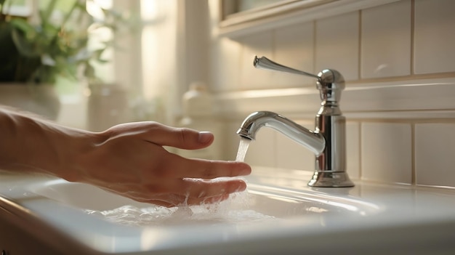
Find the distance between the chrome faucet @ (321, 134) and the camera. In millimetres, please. 1086 millimetres.
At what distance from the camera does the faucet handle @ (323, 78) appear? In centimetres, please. 107.5 centimetres.
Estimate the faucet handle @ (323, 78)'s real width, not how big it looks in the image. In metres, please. 0.028 metres.
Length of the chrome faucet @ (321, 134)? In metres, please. 0.169 metres.
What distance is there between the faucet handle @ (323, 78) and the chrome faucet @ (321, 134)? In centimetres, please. 6.1 centimetres.
